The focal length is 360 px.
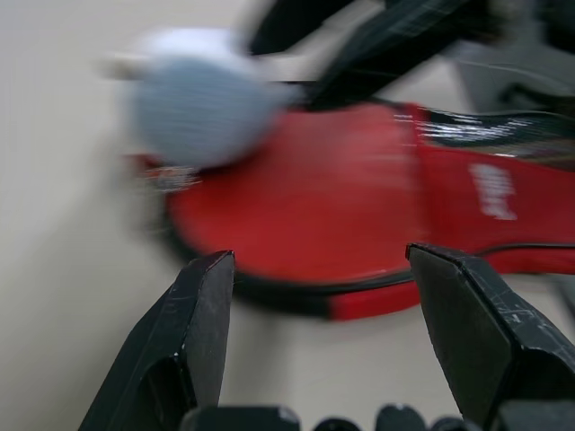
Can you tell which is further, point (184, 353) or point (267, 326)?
point (267, 326)

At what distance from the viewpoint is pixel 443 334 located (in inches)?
3.23

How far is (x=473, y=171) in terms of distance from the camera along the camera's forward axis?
20.3cm

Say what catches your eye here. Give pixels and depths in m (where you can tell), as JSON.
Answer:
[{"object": "case", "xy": [333, 215]}, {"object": "plush", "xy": [198, 100], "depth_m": 0.158}]

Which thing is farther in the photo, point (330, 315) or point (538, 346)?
point (330, 315)

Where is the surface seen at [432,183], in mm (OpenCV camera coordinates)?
(81, -19, 197)

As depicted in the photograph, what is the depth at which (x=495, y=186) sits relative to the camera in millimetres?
198

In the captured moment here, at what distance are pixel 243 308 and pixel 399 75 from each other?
11.4 centimetres

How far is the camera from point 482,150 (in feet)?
0.718

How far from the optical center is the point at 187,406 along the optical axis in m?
0.063

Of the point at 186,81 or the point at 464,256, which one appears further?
the point at 186,81

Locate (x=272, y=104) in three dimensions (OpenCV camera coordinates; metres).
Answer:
(-0.007, -0.055, 0.173)

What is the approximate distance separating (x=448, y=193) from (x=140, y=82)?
0.537 feet

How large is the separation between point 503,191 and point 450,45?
10.9cm

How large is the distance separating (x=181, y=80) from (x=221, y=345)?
0.383 feet

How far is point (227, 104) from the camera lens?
16.2 centimetres

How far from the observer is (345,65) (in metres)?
0.121

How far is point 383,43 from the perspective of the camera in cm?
11.5
